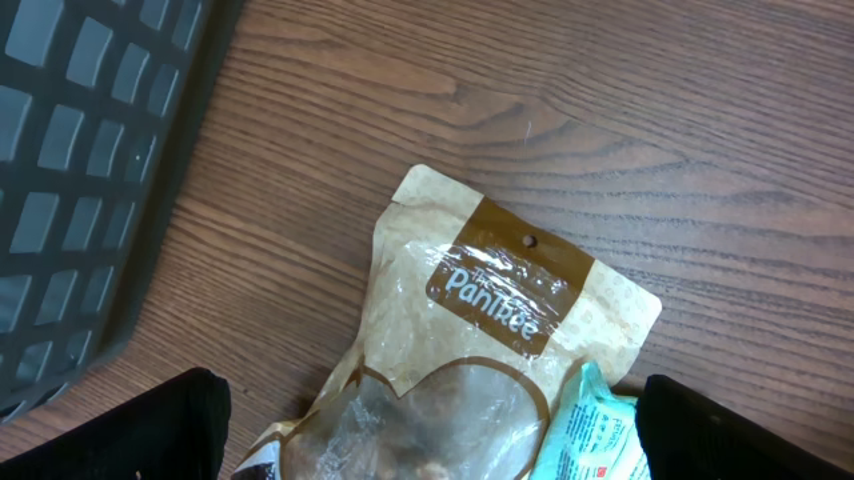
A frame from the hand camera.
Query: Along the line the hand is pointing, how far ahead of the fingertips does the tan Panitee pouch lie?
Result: 114 mm.
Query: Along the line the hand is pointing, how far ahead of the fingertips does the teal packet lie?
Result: 70 mm.
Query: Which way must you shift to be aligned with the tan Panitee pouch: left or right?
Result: Right.
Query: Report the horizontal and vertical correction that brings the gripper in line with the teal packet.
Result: 78 mm to the right / 107 mm down.
